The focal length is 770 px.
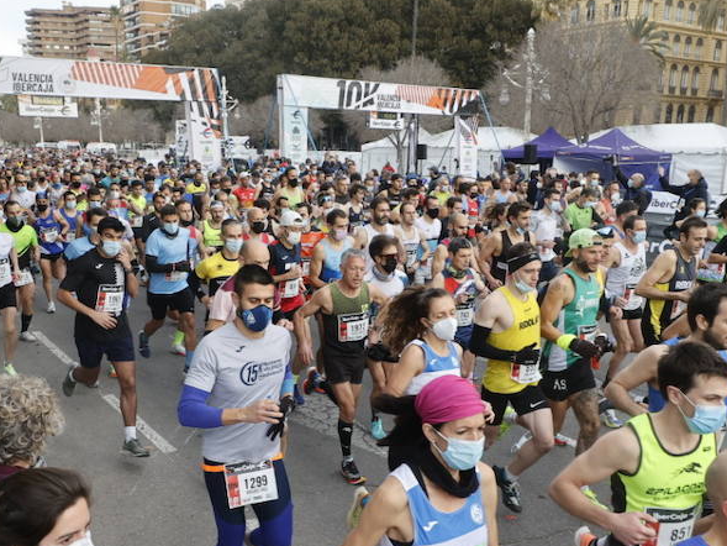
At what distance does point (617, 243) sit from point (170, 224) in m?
5.16

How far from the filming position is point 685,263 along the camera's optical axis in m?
7.98

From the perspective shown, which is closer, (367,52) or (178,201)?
(178,201)

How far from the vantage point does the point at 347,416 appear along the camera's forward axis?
6.32 m

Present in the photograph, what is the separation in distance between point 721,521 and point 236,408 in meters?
2.50

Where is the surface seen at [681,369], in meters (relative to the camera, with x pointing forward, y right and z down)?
(3.21, 1.34, 0.42)

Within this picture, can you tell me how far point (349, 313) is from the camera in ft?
21.0

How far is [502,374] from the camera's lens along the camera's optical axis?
560cm

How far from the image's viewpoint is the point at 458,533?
2.68m

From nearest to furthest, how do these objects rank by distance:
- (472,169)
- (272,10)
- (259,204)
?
(259,204), (472,169), (272,10)

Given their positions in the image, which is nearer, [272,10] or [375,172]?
[375,172]

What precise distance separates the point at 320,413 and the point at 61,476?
5645 millimetres

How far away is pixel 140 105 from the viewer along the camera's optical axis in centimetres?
8097

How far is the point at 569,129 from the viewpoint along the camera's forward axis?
42.0 meters

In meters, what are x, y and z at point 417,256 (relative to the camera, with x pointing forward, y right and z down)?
(10.85, 0.76, -0.20)

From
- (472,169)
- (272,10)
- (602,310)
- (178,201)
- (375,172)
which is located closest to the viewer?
(602,310)

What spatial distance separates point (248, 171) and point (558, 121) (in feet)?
73.0

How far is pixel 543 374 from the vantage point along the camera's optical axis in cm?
600

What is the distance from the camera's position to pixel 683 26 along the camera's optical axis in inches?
2716

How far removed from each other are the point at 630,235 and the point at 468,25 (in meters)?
42.1

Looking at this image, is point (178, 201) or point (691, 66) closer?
point (178, 201)

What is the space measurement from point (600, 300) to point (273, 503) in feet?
15.5

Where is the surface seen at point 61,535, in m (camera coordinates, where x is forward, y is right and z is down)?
(2.13, -0.86, 0.75)
